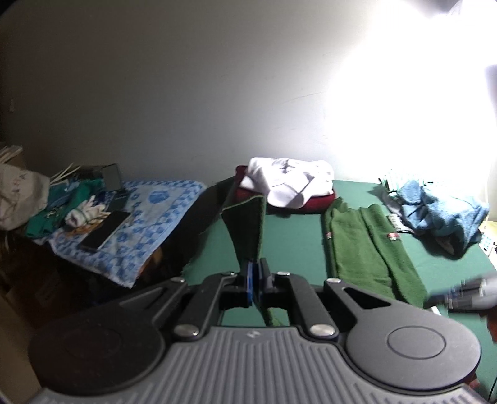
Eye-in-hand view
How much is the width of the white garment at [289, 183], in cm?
24 cm
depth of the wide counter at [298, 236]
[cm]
52 cm
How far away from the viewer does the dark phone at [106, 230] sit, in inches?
21 in
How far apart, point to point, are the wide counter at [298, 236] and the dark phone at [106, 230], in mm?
504 mm
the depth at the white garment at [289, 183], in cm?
60 cm
